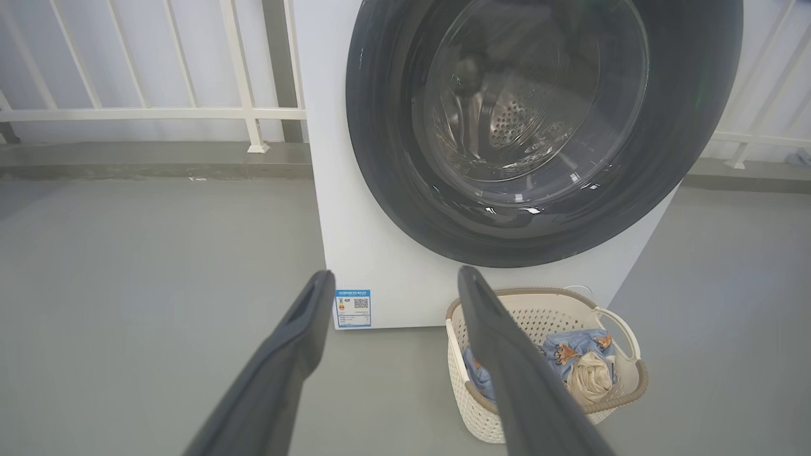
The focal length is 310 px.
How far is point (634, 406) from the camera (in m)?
0.54
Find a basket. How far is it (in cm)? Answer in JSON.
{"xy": [550, 311], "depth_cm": 60.4}
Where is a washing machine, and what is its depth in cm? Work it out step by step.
Location: (514, 116)
Endpoints: (312, 164), (692, 164)
Apparent size = 692 − 312 = 380 px
Physical size ≈ 52.4 cm
Distance from the camera = focal length × physical size ÷ apparent size = 310 × 52.4 ÷ 380 = 42.7 cm
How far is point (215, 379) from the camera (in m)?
0.53
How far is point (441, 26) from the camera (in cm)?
34.4
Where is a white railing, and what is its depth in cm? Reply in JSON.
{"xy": [249, 113], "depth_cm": 111.1}
